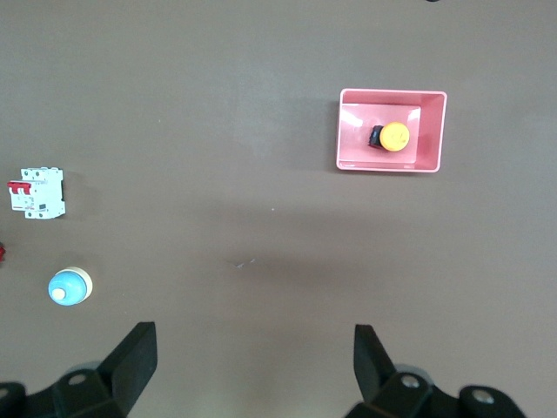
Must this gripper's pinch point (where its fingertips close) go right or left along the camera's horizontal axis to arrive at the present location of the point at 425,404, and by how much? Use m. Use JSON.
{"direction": "right", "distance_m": 0.052}

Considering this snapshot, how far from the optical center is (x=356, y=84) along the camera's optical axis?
0.515 meters

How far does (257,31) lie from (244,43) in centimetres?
2.6

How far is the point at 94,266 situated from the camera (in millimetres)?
579

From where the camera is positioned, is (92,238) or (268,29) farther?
(92,238)

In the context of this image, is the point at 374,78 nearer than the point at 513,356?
Yes

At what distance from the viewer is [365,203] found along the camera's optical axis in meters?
0.548

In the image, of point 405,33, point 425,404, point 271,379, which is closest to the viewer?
point 425,404

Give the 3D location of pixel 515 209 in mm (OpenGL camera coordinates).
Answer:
(382, 2, -543)

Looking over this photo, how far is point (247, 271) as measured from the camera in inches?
22.58

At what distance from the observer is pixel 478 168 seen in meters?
0.533

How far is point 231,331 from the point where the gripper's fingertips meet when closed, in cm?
46.3

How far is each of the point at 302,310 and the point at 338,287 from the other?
0.074 meters

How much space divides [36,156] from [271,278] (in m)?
0.437

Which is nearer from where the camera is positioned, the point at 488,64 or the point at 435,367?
the point at 488,64

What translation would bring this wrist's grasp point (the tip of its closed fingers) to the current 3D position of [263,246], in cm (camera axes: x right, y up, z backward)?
(-1.8, 0.0, -40.1)

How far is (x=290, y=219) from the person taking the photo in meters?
0.556

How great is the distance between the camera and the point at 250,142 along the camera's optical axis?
1.756 feet

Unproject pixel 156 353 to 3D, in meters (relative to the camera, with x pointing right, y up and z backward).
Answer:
(-0.057, -0.066, -0.154)

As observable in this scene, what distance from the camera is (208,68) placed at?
517 millimetres

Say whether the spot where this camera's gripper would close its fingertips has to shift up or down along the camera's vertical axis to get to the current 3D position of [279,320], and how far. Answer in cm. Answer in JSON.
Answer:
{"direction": "down", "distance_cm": 13.3}

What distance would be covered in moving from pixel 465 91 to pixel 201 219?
1.517 feet

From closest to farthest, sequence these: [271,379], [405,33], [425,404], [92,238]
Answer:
[425,404] < [405,33] < [92,238] < [271,379]

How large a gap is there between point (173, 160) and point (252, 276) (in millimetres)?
232

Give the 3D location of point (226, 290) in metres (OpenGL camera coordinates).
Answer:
(-0.093, -0.138, -0.581)

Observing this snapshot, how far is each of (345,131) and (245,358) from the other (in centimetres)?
42.8

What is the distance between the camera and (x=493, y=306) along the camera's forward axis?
1.879 ft
